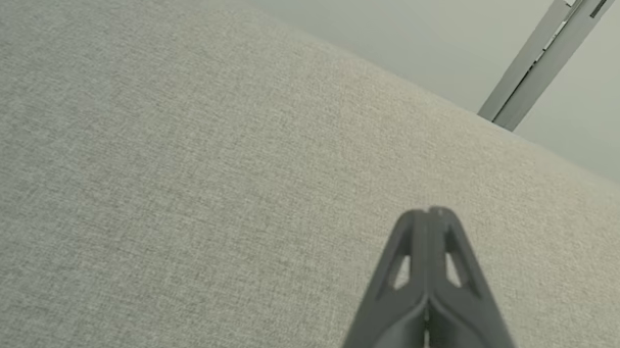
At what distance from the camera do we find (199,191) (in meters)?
0.259

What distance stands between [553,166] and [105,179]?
0.393 metres

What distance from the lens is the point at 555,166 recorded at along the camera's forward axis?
0.462 metres

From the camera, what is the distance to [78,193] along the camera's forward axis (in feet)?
0.775

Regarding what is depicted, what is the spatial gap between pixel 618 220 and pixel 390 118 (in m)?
0.241

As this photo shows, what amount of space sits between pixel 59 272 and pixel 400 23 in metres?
0.645

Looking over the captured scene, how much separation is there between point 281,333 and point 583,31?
695mm

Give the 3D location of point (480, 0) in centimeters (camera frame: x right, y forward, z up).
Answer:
(24.7, 70.3, 25.5)

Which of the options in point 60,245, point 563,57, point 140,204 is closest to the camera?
point 60,245

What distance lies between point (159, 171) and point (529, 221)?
25.4cm

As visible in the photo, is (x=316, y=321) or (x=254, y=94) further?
(x=254, y=94)

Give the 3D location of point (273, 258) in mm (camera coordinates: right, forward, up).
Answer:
(-17, 243, -40)

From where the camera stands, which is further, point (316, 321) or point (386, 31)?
point (386, 31)

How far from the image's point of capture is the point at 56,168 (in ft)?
0.796

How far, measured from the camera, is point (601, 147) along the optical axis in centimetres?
78.5

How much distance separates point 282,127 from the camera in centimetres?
32.3

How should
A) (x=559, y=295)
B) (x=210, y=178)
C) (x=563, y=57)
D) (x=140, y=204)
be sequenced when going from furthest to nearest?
(x=563, y=57)
(x=559, y=295)
(x=210, y=178)
(x=140, y=204)

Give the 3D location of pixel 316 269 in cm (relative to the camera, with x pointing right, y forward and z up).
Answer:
(0.4, 24.6, -4.7)

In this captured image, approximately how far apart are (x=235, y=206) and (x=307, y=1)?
0.569 metres

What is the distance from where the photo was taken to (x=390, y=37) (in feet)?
2.498

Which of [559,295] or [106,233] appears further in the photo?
[559,295]

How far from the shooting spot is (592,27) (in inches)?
27.05

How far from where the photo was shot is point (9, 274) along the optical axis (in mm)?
201
